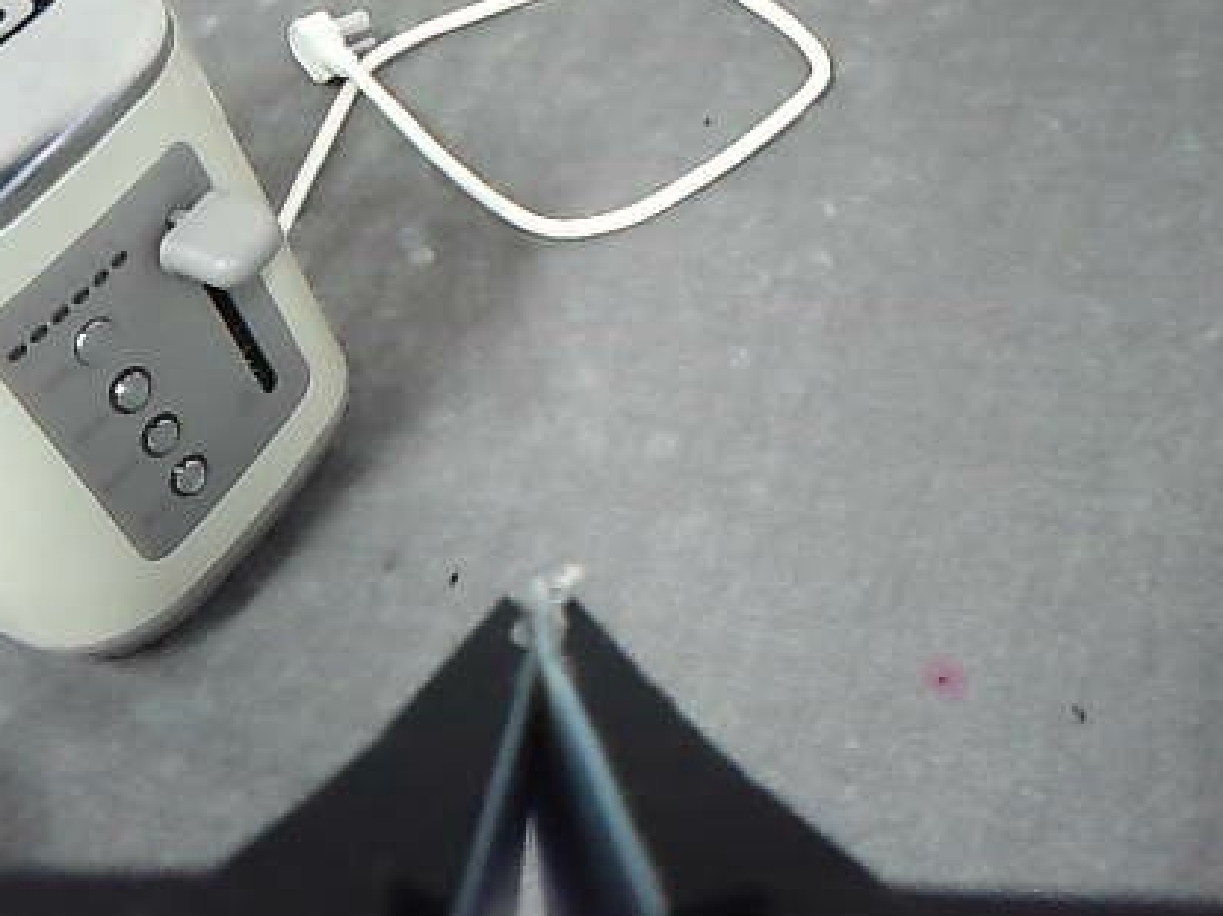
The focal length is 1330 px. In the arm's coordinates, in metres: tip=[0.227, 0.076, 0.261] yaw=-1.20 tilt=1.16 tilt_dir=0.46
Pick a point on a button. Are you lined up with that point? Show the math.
Button: at (217, 240)
Going straight down, the gripper lands: below the picture
Offset right in the picture ≈ -0.120 m
Offset up in the picture ≈ 0.211 m
Picture right, in the arm's axes = (cos(yaw), sin(yaw)) = (cos(-1.20), sin(-1.20)) = (0.362, -0.932)
Picture up, in the arm's axes = (-sin(yaw), cos(yaw)) = (0.932, 0.362)
Move = offset right × picture right + offset up × picture up = -0.120 × (0.362, -0.932) + 0.211 × (0.932, 0.362) = (0.153, 0.188) m
Goal = tip + move = (0.227, 0.076) + (0.153, 0.188) = (0.380, 0.264) m
Length of the move = √(0.153² + 0.188²) = 0.242 m
Lined up (within 0.02 m)? 0.242 ≥ 0.02, so no
